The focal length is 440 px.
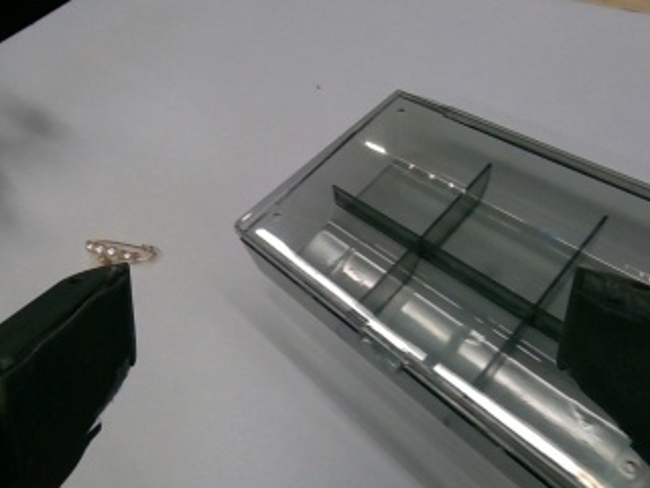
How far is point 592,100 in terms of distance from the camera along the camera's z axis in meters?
0.284

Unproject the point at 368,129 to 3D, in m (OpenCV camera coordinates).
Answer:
(0.024, -0.065, 0.251)

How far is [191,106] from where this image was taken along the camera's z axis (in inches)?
14.12

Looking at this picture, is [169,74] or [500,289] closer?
[500,289]

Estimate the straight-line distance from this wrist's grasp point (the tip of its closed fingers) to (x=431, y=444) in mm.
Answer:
118

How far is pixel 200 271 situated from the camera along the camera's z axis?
26.3cm

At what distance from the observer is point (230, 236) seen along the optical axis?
0.897 feet

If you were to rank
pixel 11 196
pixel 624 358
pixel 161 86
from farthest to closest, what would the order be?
pixel 161 86
pixel 11 196
pixel 624 358

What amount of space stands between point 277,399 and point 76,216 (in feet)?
0.686

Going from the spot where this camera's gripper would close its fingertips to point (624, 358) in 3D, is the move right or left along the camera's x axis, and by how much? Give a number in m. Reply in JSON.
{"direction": "right", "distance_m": 0.046}

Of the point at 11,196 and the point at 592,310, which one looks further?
the point at 11,196

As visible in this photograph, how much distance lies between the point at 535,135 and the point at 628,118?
0.052 m

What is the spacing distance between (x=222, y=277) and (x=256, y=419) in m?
0.086

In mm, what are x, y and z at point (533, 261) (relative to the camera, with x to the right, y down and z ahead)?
(105, 9, 229)

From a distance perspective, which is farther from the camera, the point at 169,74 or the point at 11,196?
the point at 169,74

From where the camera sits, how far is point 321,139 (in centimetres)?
30.8

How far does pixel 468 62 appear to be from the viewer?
1.075 ft

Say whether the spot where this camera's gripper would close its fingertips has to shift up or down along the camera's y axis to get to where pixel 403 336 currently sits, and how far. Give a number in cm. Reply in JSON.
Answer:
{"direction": "down", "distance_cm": 3.9}

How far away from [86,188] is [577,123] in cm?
34.1

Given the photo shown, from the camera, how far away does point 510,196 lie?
0.247 meters

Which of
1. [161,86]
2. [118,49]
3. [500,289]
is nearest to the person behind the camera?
[500,289]

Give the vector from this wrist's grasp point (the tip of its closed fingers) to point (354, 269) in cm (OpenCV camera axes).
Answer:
(1.3, 0.7, 13.2)

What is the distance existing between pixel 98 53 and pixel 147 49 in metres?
0.060

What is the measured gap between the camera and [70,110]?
39.3 centimetres

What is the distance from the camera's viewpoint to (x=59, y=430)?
6.2cm

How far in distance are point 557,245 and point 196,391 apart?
19.9 cm

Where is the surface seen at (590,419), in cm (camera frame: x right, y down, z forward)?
(10.8, 7.2, 18.5)
